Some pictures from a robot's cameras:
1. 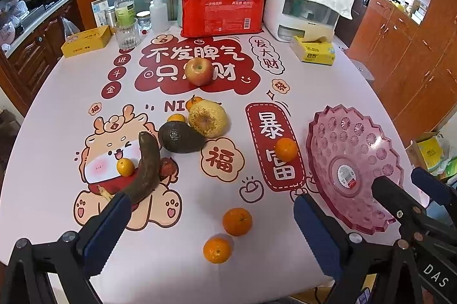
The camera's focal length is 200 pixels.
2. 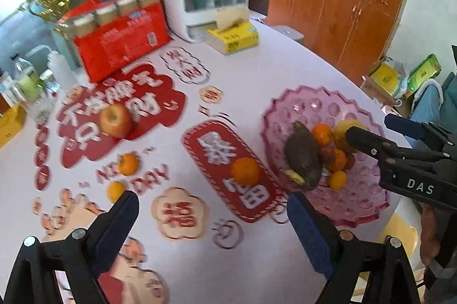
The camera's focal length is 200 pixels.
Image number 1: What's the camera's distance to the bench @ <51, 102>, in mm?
425 mm
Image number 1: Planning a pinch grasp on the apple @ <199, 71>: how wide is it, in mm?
66 mm
